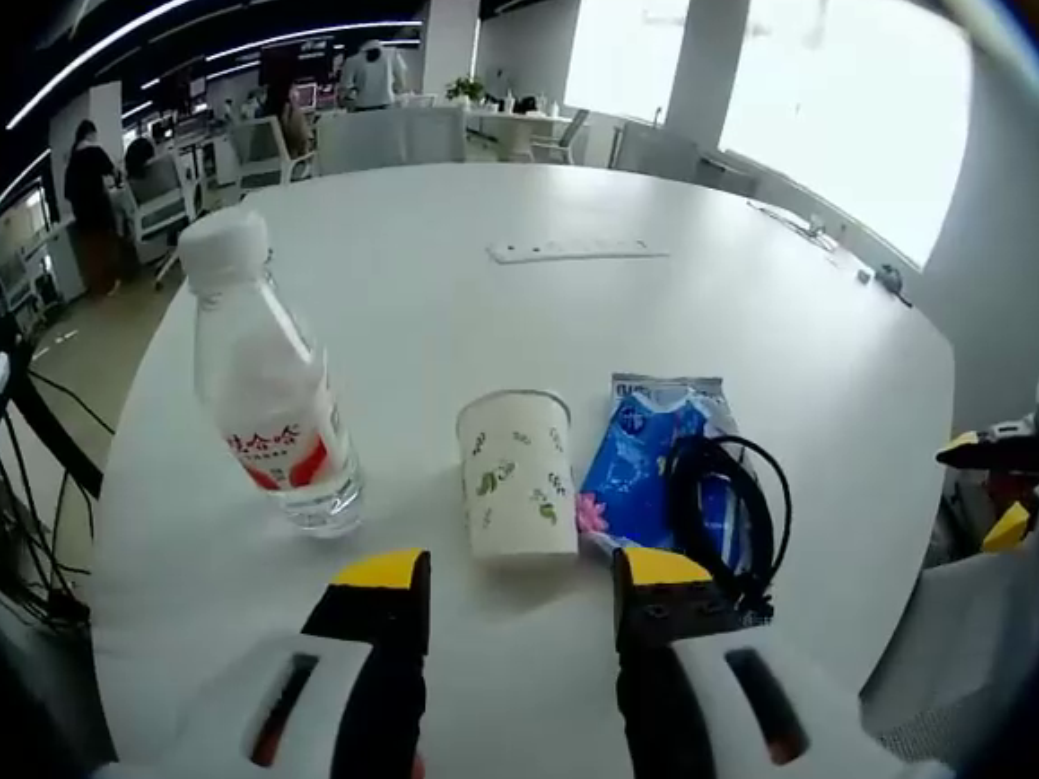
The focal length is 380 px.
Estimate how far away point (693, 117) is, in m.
2.253
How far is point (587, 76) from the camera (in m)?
3.186
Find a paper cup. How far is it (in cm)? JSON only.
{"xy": [519, 472], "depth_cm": 16.7}
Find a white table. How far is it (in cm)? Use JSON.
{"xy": [530, 192], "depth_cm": 70.0}
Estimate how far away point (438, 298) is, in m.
0.373
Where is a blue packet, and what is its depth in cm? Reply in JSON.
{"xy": [643, 462], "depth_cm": 23.4}
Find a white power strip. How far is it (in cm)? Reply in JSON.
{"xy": [576, 248], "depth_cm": 50.6}
